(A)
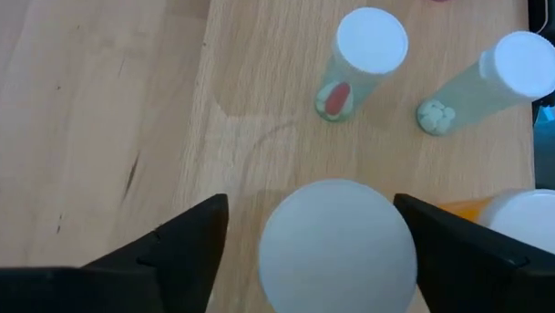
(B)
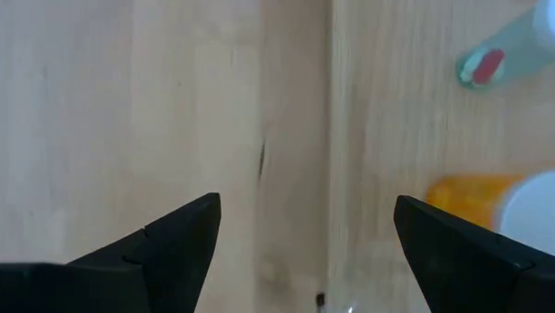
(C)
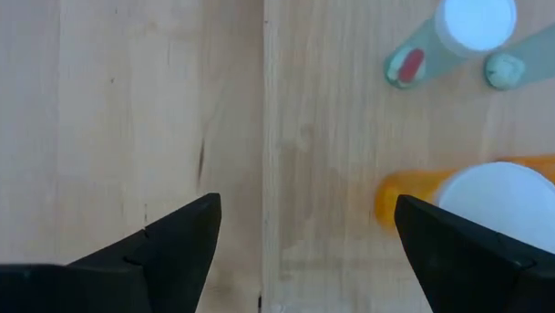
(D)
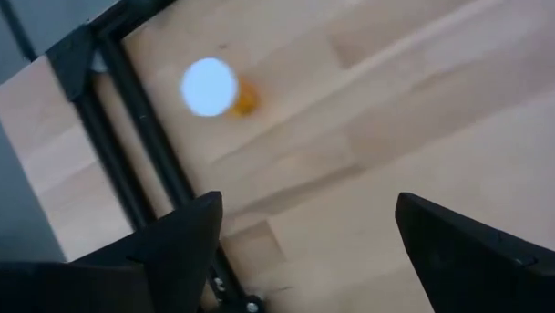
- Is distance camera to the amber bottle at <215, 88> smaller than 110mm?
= no
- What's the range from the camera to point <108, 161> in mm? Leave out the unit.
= 317
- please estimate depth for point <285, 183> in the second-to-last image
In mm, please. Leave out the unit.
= 163
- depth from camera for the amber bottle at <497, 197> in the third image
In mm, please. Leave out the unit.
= 94
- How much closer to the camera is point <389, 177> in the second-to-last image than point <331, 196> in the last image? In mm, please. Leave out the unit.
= 120
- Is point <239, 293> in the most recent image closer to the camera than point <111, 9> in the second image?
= no
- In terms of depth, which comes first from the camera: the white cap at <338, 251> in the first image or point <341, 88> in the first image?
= white cap at <338, 251> in the first image
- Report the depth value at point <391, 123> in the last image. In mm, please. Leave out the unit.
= 266
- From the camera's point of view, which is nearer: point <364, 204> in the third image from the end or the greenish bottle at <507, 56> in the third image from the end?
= greenish bottle at <507, 56> in the third image from the end
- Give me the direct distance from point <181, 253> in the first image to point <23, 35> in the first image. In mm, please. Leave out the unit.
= 239
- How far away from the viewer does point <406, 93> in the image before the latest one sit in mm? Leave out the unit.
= 165
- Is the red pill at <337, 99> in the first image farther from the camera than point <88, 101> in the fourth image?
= no
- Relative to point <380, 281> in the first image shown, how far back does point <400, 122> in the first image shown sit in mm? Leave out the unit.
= 92
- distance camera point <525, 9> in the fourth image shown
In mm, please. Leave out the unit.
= 236
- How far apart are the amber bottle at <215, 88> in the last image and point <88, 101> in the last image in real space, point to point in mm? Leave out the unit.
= 179
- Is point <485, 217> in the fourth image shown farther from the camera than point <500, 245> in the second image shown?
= yes
